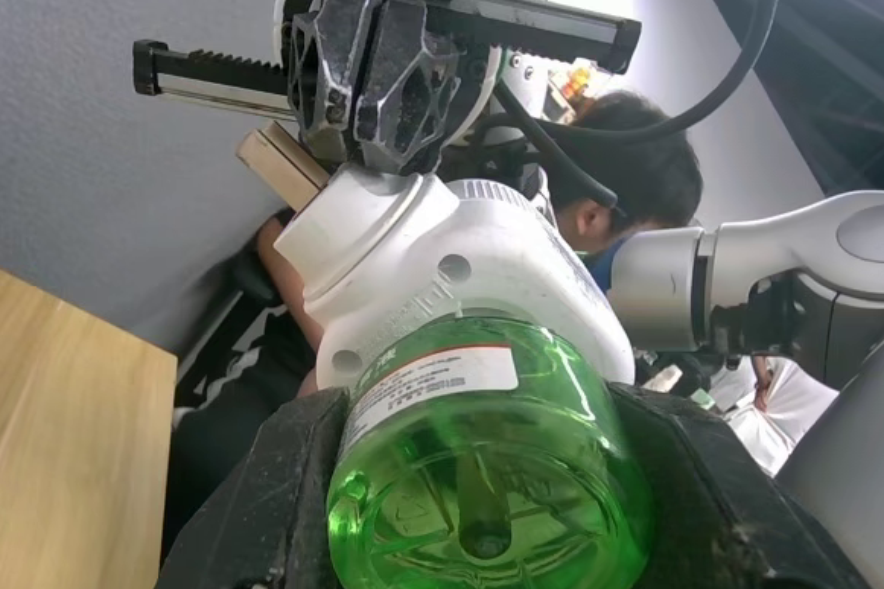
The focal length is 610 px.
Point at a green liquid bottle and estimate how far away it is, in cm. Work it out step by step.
Position in the image: (492, 503)
Opposite edges: (332, 482), (644, 482)
Span in the image = 644 - 332 = 312 px
Real span ≈ 3.9 cm
Distance = focal length · real span / span in the image = 610 · 3.9 / 312 = 7.6 cm
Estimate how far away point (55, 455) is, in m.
0.387
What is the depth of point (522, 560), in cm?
8.2
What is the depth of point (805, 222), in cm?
26.7
